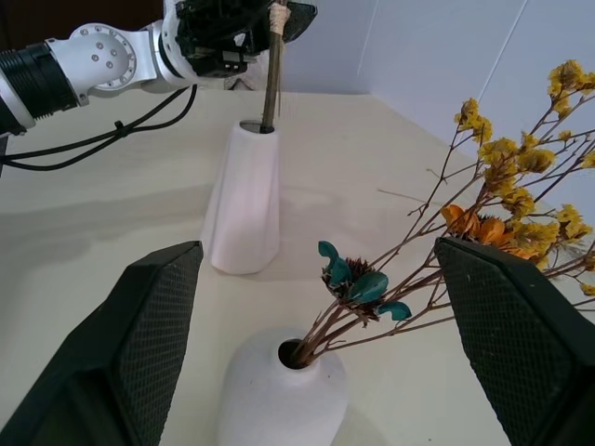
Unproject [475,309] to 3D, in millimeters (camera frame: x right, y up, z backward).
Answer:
(42, -20, -83)

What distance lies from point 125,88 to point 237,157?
138mm

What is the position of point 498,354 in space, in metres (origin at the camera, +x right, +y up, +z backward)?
(0.042, -0.027, -0.074)

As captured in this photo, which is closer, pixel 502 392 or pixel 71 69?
pixel 502 392

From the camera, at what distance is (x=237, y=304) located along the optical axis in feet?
1.100

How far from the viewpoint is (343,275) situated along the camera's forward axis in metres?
0.148

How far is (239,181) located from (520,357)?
0.272 m

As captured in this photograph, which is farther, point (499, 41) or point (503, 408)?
point (499, 41)

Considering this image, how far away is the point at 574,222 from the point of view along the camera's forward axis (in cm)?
13.9

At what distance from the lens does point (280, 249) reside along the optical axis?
0.406 metres

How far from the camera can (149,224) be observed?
15.83 inches

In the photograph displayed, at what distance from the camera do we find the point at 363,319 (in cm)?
15.8

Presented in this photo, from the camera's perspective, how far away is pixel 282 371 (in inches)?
7.53

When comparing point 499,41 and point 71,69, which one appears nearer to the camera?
point 71,69

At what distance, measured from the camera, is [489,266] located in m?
0.078

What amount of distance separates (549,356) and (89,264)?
370 millimetres

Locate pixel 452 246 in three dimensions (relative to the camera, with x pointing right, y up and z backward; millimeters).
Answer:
(43, -7, -97)

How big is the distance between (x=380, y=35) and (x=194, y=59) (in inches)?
33.48

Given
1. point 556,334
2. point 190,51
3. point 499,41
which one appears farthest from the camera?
point 499,41

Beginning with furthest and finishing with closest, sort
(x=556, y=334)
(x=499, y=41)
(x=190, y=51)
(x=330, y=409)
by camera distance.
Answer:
(x=499, y=41) → (x=190, y=51) → (x=330, y=409) → (x=556, y=334)

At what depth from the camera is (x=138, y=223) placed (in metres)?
0.401

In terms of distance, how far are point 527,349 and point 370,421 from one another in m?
0.239

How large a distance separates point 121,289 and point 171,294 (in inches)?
0.44
